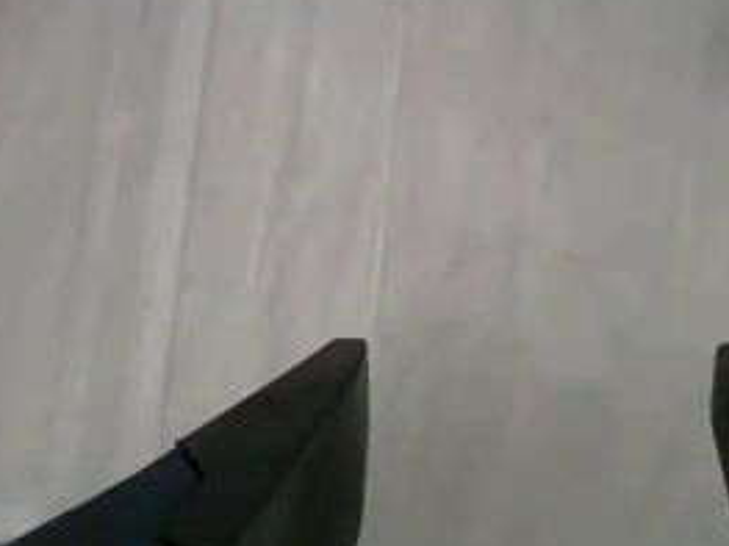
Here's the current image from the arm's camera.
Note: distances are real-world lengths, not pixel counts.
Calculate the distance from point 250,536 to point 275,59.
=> about 11.2 centimetres
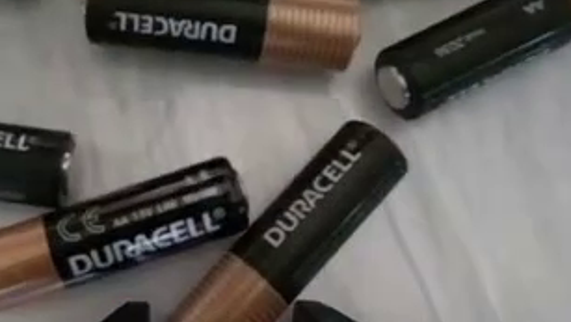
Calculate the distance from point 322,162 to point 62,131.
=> about 4.5 centimetres
